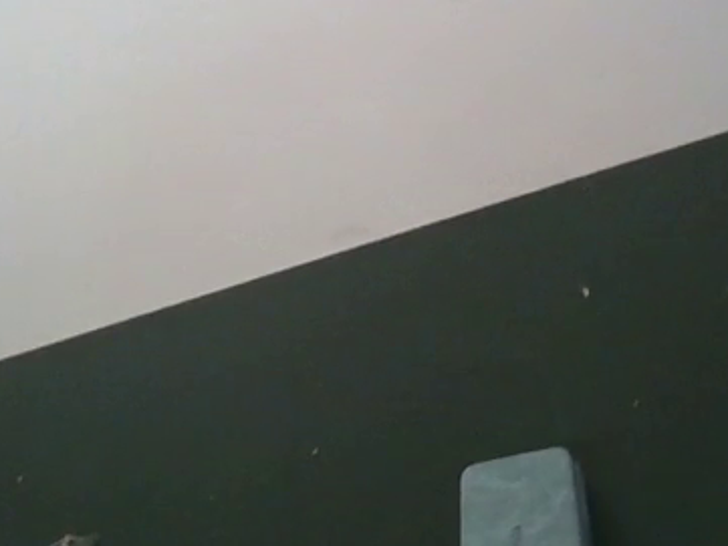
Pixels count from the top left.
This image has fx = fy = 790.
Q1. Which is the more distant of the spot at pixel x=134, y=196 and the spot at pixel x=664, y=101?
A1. the spot at pixel x=134, y=196

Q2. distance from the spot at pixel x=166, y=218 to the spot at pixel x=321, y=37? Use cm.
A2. around 24.4 cm

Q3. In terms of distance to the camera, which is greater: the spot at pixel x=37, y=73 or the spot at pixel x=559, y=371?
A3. the spot at pixel x=37, y=73

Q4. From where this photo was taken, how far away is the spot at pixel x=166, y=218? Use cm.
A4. around 75.9 cm

